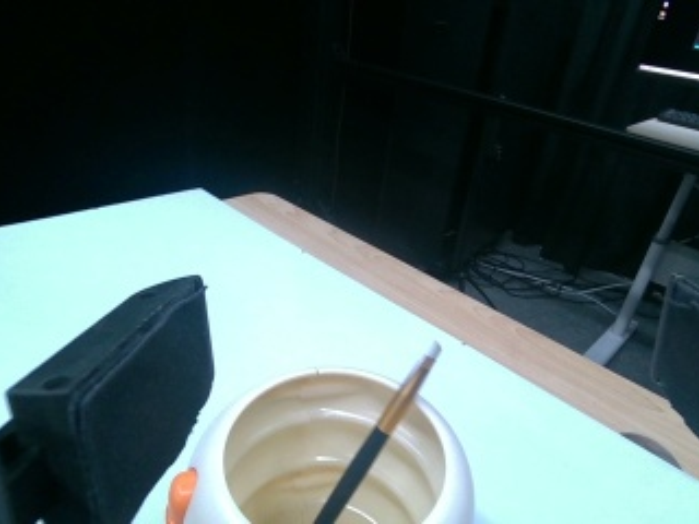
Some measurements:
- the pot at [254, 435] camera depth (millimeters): 201
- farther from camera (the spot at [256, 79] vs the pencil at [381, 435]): spot at [256, 79]
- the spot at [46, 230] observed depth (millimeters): 481
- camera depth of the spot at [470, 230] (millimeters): 1714
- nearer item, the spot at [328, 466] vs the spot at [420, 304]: spot at [328, 466]
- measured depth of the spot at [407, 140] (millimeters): 1542
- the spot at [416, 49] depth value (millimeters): 1431
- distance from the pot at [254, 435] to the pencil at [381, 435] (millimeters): 53
